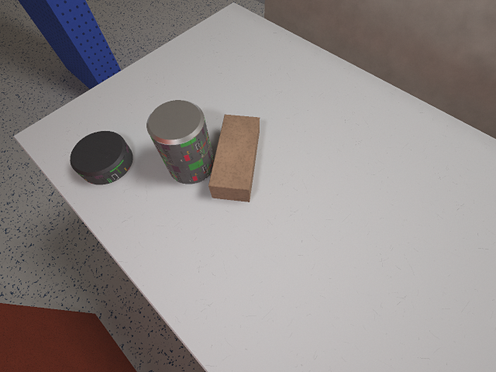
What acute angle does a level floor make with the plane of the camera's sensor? Approx. 28 degrees.
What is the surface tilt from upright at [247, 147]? Approx. 90 degrees.
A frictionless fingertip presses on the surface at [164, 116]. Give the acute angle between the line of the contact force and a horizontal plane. Approx. 90 degrees.
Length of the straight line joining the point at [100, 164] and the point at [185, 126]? Approx. 16.2 cm.
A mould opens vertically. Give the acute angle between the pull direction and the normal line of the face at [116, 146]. Approx. 0 degrees.
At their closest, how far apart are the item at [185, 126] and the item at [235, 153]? Approx. 0.7 cm.
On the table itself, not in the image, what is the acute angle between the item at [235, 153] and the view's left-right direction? Approx. 83 degrees.
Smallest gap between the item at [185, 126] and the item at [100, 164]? Approx. 6.0 cm.
